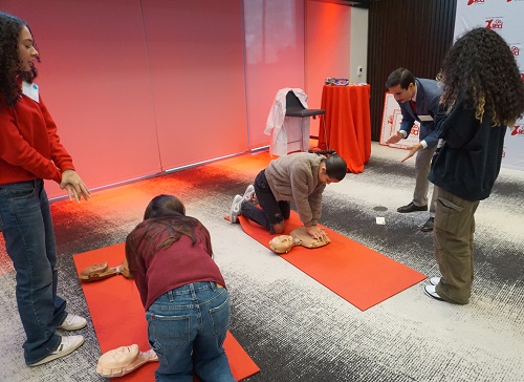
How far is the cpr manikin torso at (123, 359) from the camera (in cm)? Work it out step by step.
Edges: (97, 373), (152, 349)
Physical span ≈ 25.2 cm
Apparent span = √((152 − 97)² + (373 − 349)²) = 60 px
Focal length ≈ 400 px
Depth = focal length × physical span / apparent span = 400 × 25.2 / 60 = 168.0 cm
